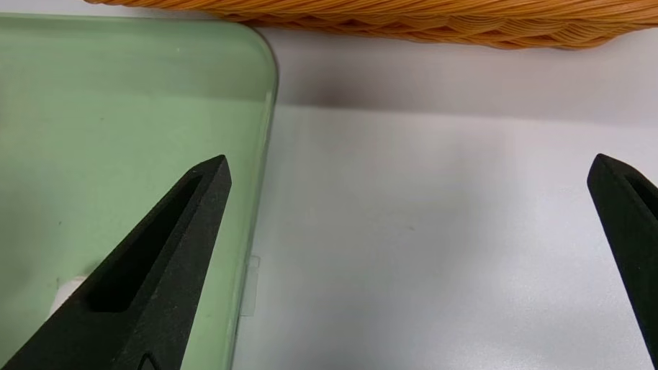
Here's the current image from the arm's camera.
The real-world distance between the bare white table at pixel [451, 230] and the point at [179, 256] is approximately 169 mm.
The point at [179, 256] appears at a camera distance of 89 mm.
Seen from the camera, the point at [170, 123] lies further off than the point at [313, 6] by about 99 mm.
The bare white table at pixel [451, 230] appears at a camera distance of 232 mm.
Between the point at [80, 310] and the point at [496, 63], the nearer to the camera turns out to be the point at [80, 310].
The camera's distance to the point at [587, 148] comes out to 227 mm.
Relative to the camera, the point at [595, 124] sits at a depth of 229 mm.
